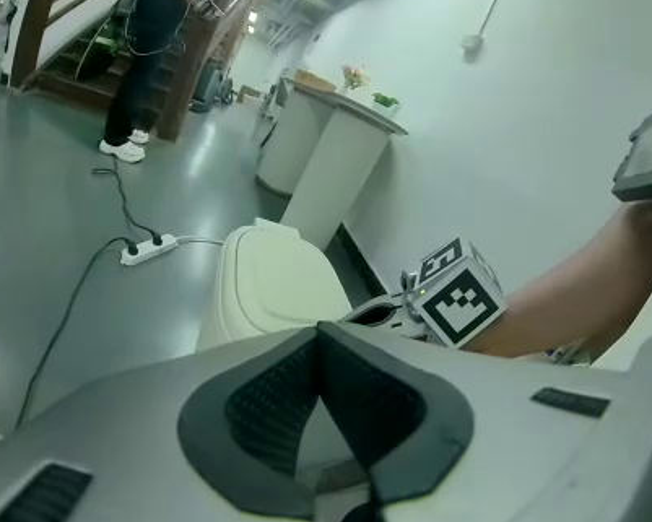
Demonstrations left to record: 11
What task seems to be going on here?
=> Someone seems to be using a hand-held gripper near a cream-coloured lidded container, though the exact task isn't clear.
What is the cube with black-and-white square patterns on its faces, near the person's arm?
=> It is a cube of printed tracking markers.
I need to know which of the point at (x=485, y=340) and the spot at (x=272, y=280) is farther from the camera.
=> the spot at (x=272, y=280)
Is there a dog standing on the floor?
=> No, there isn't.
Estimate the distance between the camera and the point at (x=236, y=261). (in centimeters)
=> 37.8 cm
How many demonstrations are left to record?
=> There are 11 demonstrations left to record.
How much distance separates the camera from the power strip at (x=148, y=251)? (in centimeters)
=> 78.5 cm
